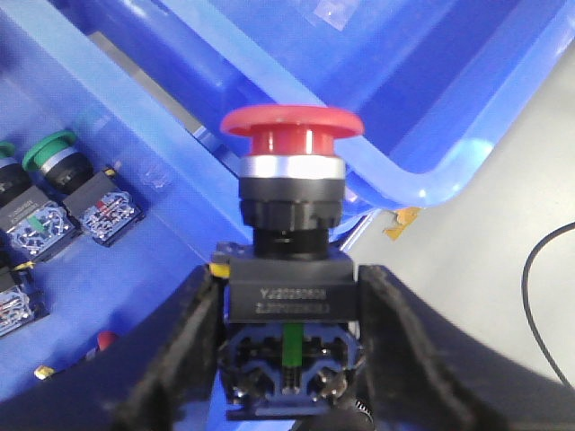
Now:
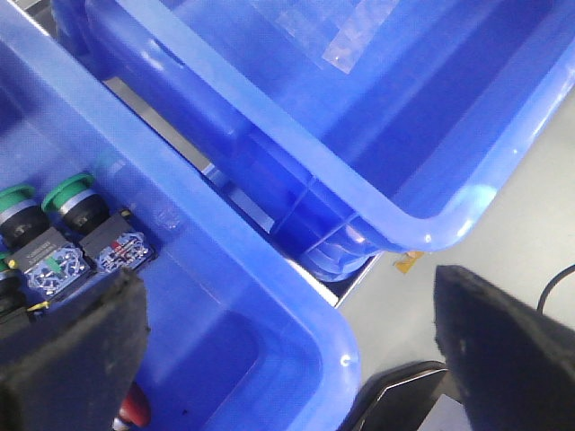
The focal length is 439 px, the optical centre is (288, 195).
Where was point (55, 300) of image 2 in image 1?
[39, 260]
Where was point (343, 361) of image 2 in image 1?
hidden
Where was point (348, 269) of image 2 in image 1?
[339, 230]
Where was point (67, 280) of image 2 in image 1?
[51, 240]
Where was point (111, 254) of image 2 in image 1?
[96, 214]
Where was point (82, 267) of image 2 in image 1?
[66, 226]
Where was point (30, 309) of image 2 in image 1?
[14, 269]
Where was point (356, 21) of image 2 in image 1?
out of view
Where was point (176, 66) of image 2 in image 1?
[161, 14]
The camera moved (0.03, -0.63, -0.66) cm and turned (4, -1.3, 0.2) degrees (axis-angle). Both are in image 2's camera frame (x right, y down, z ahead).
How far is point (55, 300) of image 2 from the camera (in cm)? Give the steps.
Match in image 1: (39, 260)
Lens distortion: small
Corrected for the turn = (39, 260) rotated by (-4, 1.3, -0.2) degrees = (49, 292)
Shift in y = 292 - 300 = -8 px, too small to triangulate
Estimated depth ≈ 29.4 cm
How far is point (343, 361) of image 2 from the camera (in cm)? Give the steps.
Match in image 1: hidden, so can't triangulate
Estimated depth ≈ 17.5 cm
